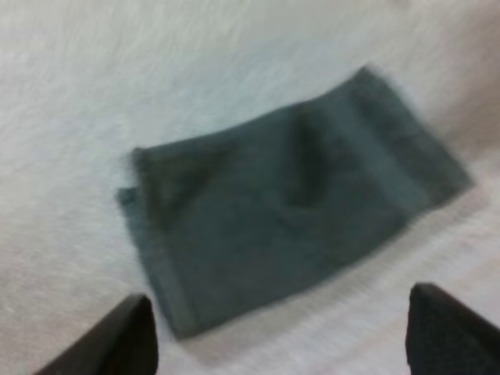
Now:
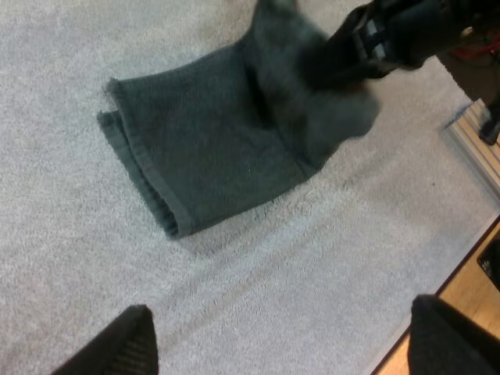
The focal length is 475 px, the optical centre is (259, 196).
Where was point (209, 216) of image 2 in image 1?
[365, 246]
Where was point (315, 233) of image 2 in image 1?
[482, 274]
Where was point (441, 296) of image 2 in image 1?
out of view
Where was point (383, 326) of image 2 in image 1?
out of view
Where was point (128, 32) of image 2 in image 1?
[293, 50]
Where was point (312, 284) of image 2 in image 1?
hidden
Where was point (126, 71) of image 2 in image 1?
[288, 91]
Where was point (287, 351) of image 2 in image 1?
out of view
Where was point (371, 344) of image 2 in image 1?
out of view
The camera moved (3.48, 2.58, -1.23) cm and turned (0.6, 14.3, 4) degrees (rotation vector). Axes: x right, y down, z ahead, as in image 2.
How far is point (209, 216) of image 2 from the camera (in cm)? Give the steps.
Match in image 1: (365, 246)
Lens distortion: small
Without the rotation = (365, 246) rotated by (-0.6, -14.3, -4) degrees = (248, 247)
Disparity in x = 248 − 209 = 39 px
Pixels from centre = 248 − 259 = -11 px
Depth = (focal length × move right − pixels from centre × move ahead) / disparity = (475 × 3.48 − (-11) × (-1.23)) / 39 = (1653 − 13.53) / 39 = 1639.47 / 39 = 42.0 cm
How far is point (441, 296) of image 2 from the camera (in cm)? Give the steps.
Match in image 1: out of view, so can't triangulate
Depth ≈ 50.5 cm
